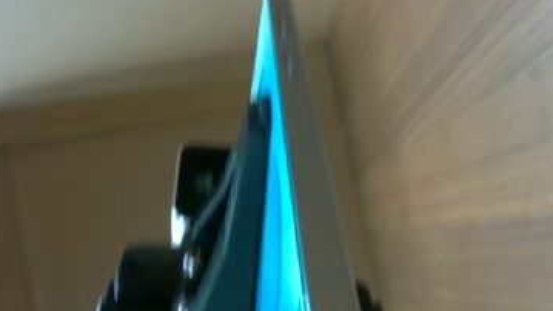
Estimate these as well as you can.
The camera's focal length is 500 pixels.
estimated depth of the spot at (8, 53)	79.9 cm
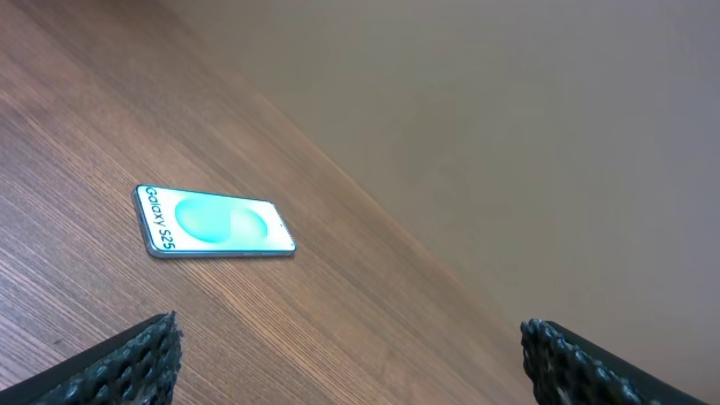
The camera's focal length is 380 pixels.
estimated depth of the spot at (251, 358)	27.2 cm
